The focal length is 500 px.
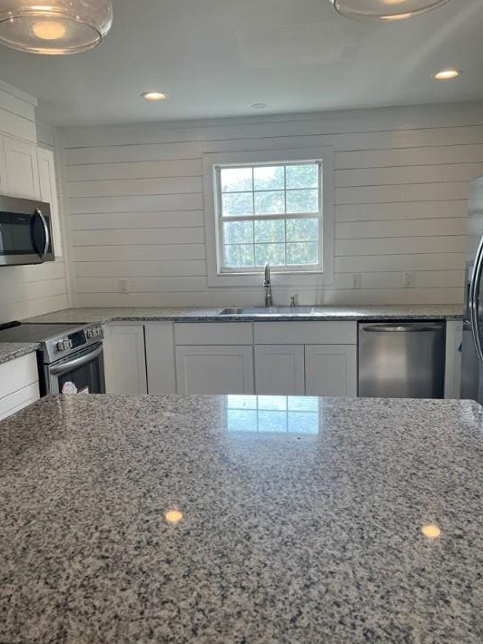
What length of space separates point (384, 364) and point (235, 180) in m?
1.87

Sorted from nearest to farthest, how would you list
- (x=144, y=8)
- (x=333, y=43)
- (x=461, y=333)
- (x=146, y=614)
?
1. (x=146, y=614)
2. (x=144, y=8)
3. (x=333, y=43)
4. (x=461, y=333)

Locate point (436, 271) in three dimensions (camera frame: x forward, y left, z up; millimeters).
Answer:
(3789, -1487, 385)

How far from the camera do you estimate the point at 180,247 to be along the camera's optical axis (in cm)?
405

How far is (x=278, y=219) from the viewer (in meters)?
4.01

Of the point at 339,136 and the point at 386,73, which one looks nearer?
the point at 386,73

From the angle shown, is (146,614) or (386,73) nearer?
(146,614)

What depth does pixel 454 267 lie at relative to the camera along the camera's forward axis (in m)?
3.77

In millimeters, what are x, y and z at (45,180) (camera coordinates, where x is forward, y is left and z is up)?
(3263, 1281, 924)

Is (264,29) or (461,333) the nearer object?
(264,29)

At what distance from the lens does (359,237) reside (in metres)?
3.84

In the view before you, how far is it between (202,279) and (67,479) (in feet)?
10.3

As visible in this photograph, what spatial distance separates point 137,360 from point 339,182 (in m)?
2.02

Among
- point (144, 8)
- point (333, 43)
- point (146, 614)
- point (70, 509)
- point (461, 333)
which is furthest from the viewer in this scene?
point (461, 333)

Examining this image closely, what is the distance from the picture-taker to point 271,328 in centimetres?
342

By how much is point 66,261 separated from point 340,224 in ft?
7.42

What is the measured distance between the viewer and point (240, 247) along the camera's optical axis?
408cm

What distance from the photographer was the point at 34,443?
1178mm

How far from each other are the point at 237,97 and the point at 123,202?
52.0 inches

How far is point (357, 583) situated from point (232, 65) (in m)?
2.68

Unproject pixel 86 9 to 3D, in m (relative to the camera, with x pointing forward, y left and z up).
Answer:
(1.28, 0.40, 0.80)

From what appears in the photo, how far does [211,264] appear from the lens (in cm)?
402

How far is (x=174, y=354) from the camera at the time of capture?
3544 millimetres
